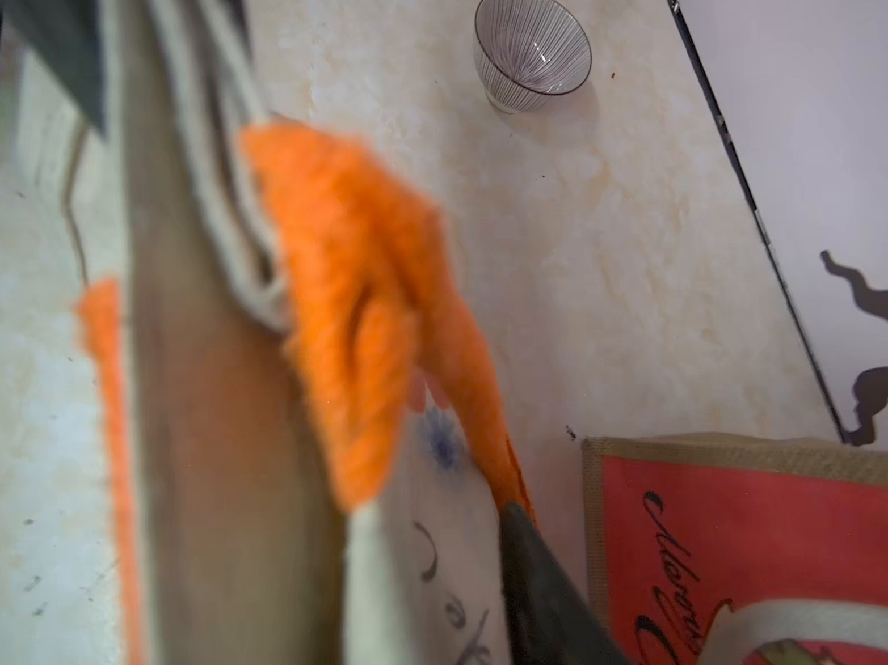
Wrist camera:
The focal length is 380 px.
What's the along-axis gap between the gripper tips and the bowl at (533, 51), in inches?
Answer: Close to 15.3 in.
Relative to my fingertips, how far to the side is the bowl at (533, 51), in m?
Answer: It's 0.103 m right.
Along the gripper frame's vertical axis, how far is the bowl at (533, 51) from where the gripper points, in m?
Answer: It's 0.135 m up.
